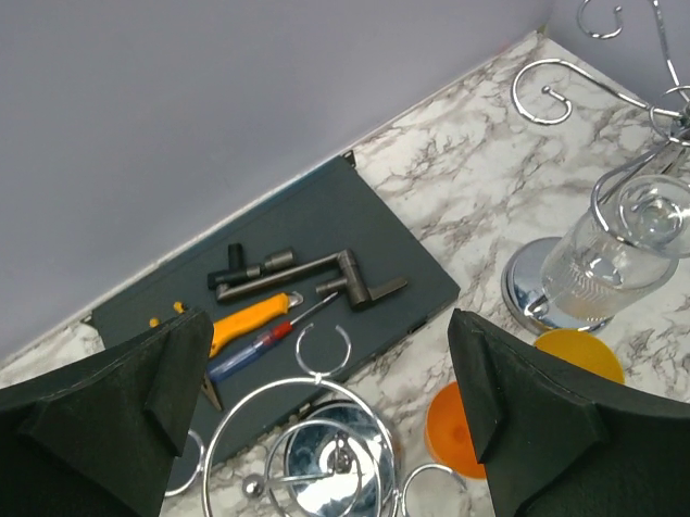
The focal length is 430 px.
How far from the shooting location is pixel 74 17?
401 mm

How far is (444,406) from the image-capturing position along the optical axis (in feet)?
1.242

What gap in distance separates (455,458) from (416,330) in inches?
9.24

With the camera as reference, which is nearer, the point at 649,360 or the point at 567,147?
the point at 649,360

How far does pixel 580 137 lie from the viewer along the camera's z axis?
2.233 ft

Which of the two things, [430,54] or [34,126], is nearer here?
[34,126]

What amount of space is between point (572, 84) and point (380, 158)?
0.359m

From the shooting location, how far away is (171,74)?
19.33 inches

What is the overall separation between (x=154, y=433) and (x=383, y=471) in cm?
44.7

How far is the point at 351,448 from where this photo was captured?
50.7 centimetres

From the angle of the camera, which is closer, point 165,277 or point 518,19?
point 165,277

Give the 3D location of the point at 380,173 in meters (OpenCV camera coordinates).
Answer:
(0.059, -0.141, 0.705)

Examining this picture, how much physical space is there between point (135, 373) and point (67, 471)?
2.5 centimetres

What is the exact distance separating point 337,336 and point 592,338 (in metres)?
0.289

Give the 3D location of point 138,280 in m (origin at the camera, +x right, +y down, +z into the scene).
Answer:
(-0.305, 0.033, 0.627)

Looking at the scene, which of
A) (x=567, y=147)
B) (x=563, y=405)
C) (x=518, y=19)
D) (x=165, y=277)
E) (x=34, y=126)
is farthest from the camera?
(x=518, y=19)

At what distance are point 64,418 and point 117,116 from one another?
0.509 m

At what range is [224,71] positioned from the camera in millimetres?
525

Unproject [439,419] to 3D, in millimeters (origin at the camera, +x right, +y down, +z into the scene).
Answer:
(84, 143, 374)

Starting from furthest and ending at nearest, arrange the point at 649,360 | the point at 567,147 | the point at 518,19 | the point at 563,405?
1. the point at 518,19
2. the point at 567,147
3. the point at 649,360
4. the point at 563,405

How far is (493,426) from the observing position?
10.2 cm

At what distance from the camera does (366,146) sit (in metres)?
0.734

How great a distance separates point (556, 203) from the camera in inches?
25.01
